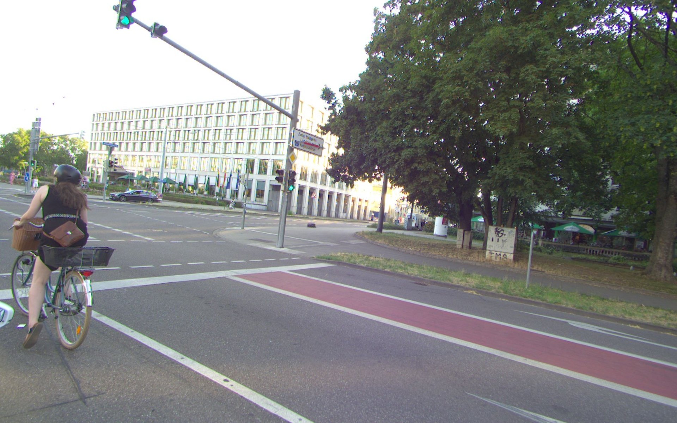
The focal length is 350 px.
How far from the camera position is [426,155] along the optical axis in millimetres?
14271

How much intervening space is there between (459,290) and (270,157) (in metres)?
64.7

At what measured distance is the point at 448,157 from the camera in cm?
1758

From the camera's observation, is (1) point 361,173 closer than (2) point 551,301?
No

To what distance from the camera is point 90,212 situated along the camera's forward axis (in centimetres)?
362

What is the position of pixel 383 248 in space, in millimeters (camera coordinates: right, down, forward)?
(2259, 1385, 18275)

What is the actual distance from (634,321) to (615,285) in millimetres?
5727

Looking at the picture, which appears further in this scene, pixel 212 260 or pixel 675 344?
pixel 212 260

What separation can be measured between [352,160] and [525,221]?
2510cm

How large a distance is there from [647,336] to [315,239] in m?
14.2

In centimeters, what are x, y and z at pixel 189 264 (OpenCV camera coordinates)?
(-369, 101, 850)

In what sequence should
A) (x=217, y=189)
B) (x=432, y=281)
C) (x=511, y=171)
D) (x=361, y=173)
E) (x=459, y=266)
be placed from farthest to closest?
1. (x=217, y=189)
2. (x=361, y=173)
3. (x=459, y=266)
4. (x=511, y=171)
5. (x=432, y=281)

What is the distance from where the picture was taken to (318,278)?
29.2 ft

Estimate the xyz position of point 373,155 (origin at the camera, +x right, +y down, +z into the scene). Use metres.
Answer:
(1.58, -2.91, 16.21)

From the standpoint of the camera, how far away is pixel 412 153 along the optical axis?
13.6 meters

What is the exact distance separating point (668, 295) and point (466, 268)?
6.47 m

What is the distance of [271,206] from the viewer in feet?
232

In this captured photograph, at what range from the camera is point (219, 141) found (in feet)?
259

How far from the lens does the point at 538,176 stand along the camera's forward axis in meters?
12.8

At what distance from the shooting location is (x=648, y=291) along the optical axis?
12108mm

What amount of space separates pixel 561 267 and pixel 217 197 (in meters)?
68.9

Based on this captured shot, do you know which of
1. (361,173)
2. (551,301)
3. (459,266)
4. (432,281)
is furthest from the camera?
(361,173)
